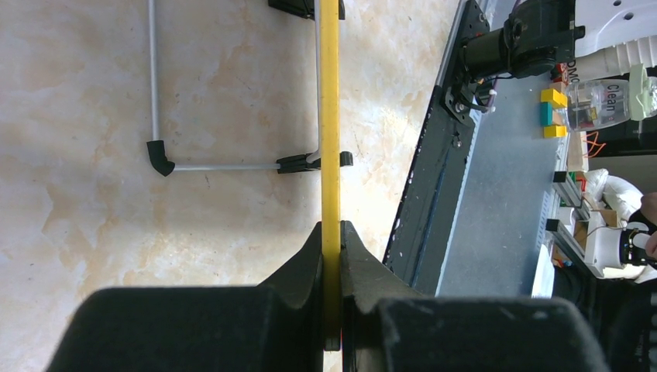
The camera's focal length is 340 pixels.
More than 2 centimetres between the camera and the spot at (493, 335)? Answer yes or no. Yes
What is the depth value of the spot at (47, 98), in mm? About 197 millimetres from the camera.
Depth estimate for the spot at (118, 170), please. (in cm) Its depth is about 22.1 centimetres.
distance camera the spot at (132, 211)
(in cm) It's 22.7 centimetres away.
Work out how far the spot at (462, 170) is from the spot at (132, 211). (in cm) Close to 44.6 centimetres.
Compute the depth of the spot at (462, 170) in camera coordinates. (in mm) I'd estimate 516 millimetres.
